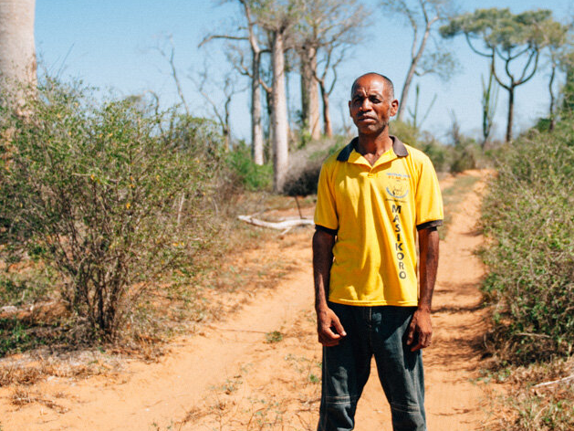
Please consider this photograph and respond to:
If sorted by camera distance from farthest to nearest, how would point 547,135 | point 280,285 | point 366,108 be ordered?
1. point 547,135
2. point 280,285
3. point 366,108

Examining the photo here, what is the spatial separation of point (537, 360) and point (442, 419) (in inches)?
45.3

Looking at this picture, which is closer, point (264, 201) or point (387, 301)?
point (387, 301)

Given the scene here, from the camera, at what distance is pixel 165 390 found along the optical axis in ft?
16.9

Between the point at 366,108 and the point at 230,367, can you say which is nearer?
the point at 366,108

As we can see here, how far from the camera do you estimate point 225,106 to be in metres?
32.6

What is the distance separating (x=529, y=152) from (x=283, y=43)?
9657 mm

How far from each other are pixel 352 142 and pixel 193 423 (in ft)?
8.14

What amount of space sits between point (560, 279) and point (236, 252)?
606 centimetres

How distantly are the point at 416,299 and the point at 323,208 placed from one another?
1.79 feet

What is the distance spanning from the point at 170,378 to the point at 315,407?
1.30 meters

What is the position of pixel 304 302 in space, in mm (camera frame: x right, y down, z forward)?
(234, 975, 7761)

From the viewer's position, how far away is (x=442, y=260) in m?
9.89

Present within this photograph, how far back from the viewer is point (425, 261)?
2778 mm

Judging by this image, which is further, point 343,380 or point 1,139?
point 1,139

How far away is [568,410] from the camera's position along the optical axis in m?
4.03

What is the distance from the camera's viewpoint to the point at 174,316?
676 cm

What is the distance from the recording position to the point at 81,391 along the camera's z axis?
4.98m

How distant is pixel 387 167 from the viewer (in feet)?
9.07

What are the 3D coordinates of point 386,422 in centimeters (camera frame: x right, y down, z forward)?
(69, 137, 458)

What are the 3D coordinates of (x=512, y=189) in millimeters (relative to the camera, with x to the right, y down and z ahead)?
(3586, -415, 10045)

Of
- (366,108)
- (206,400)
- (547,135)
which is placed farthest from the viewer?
(547,135)

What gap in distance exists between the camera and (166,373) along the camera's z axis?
17.9 ft
